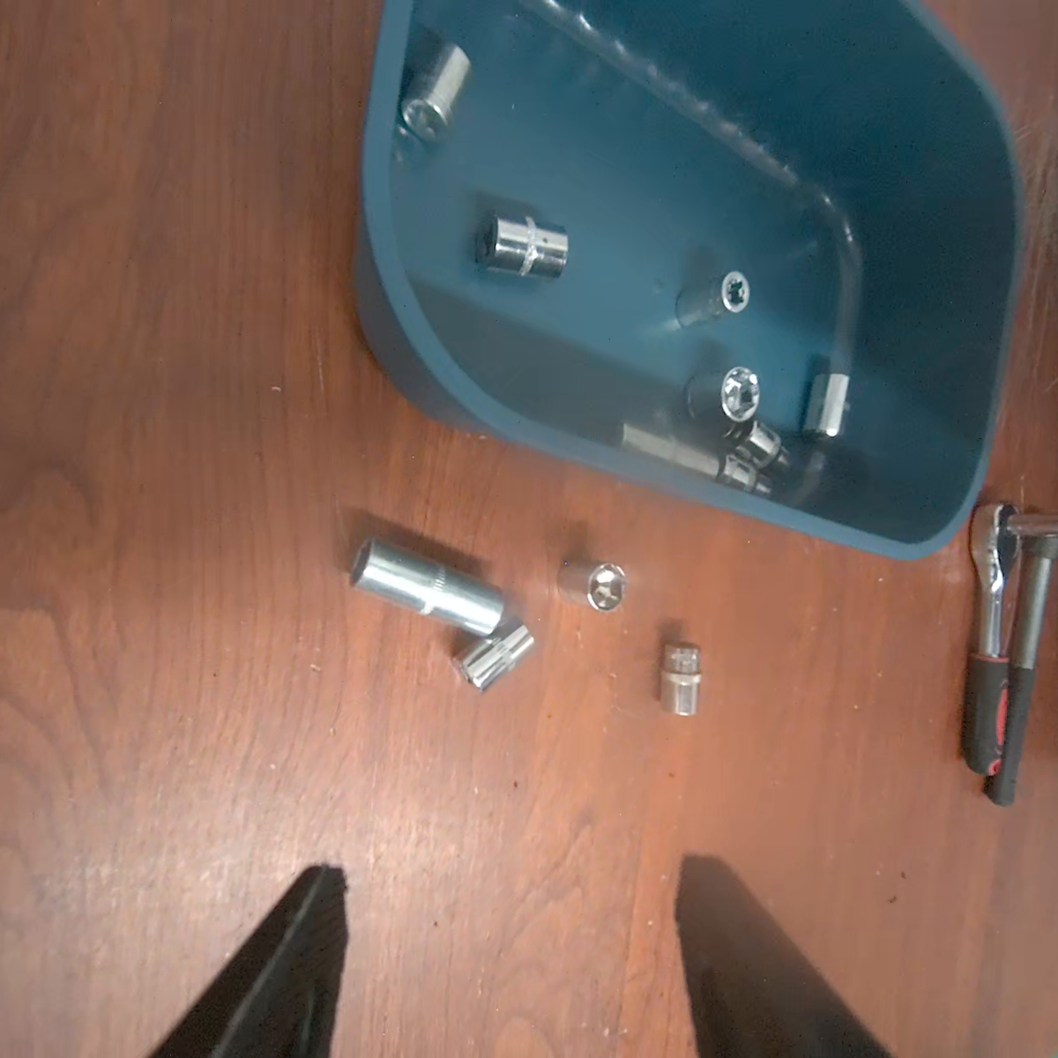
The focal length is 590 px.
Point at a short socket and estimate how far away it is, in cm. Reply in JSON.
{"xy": [678, 681], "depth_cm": 23.9}
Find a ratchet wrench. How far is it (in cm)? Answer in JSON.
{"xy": [995, 641], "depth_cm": 35.2}
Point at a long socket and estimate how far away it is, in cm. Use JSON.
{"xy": [427, 588], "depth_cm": 18.5}
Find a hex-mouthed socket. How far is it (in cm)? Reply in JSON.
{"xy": [594, 584], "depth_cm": 21.5}
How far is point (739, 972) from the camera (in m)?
0.071
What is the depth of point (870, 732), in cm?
31.8
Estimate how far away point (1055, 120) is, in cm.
37.1
